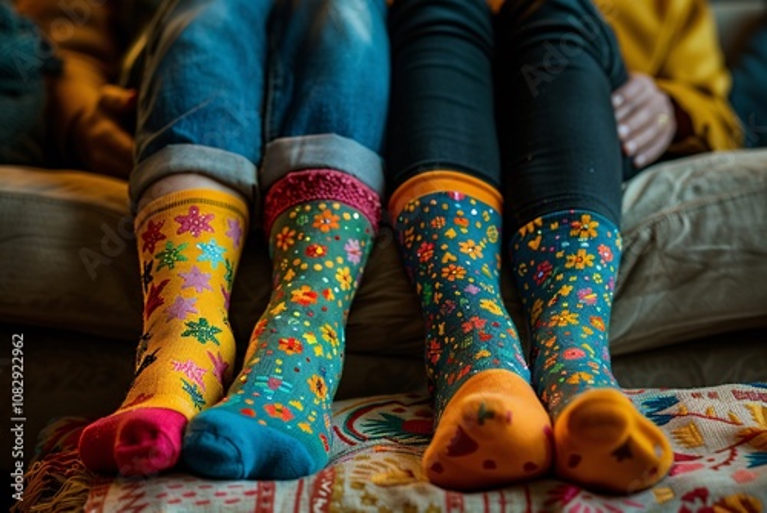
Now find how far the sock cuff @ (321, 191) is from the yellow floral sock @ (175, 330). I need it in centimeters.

Approx. 21.7 centimeters.

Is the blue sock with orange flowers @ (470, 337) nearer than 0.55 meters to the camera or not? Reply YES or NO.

NO.

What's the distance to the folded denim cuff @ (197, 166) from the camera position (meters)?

Approx. 1.423 meters.

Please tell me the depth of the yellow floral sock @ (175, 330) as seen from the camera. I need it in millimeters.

Approx. 1319 millimeters.

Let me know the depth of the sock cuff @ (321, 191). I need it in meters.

Approx. 1.430 meters.

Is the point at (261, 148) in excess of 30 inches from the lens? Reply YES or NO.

YES.

